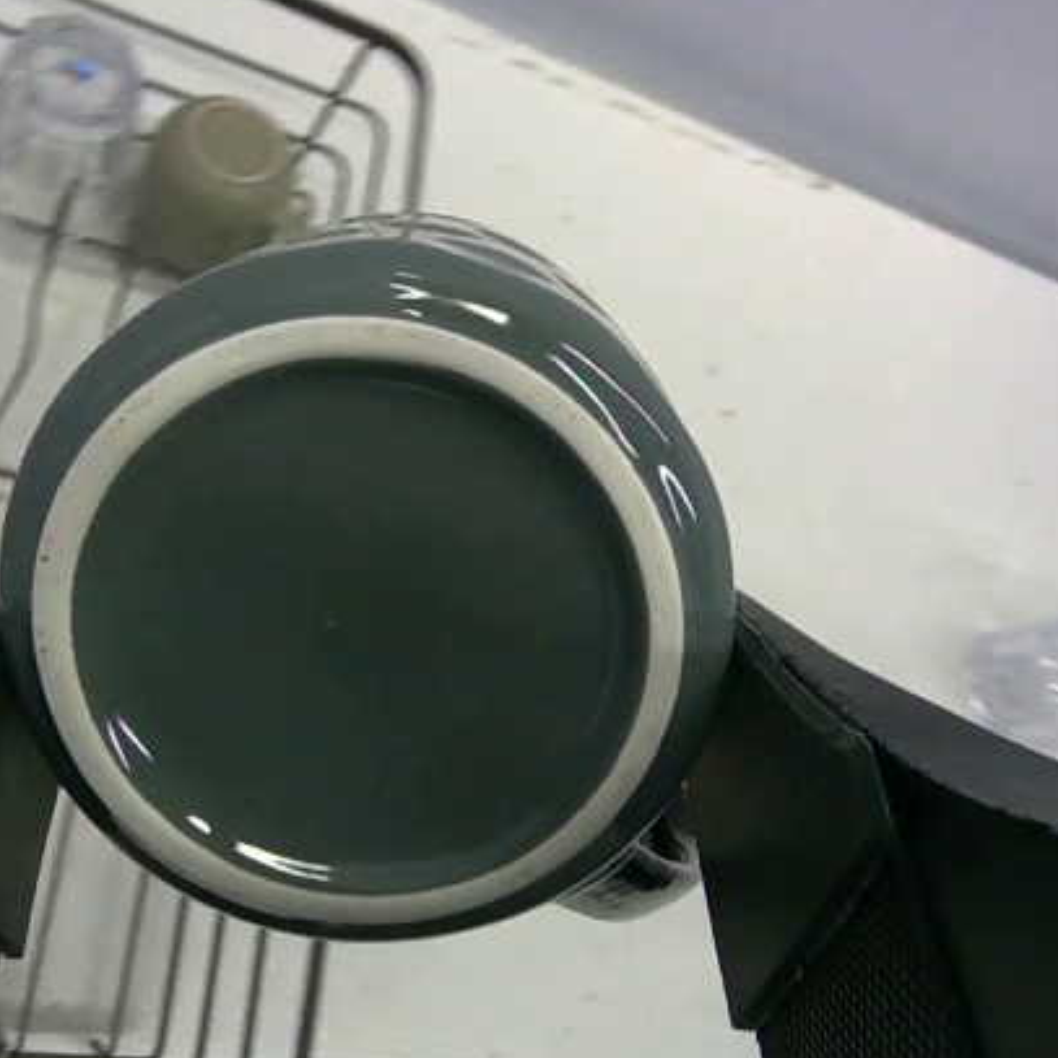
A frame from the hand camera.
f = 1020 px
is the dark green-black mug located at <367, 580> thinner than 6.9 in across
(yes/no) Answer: Yes.
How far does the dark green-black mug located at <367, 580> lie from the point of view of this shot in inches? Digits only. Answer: 4.0
